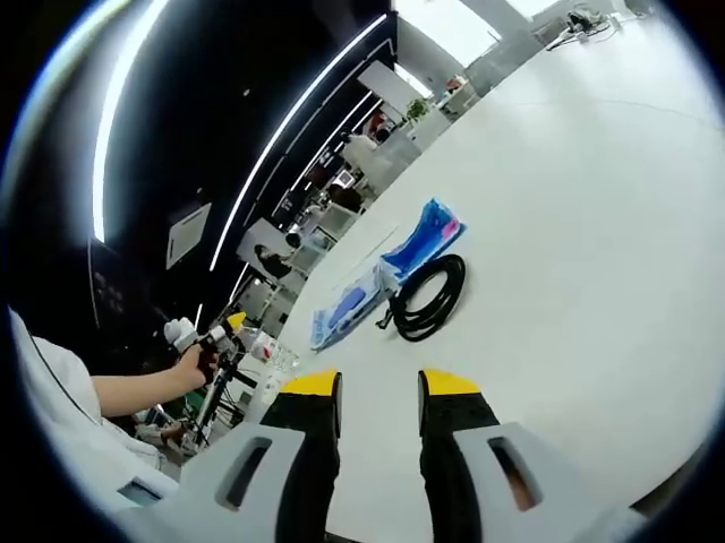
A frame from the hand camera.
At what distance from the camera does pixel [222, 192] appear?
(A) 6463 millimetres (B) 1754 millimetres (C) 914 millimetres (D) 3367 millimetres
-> D
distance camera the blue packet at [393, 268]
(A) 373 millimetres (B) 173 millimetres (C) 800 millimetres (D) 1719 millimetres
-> A
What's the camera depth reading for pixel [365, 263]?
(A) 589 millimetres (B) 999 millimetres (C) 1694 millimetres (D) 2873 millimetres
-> A
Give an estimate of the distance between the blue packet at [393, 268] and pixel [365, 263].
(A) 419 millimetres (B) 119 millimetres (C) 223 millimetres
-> C
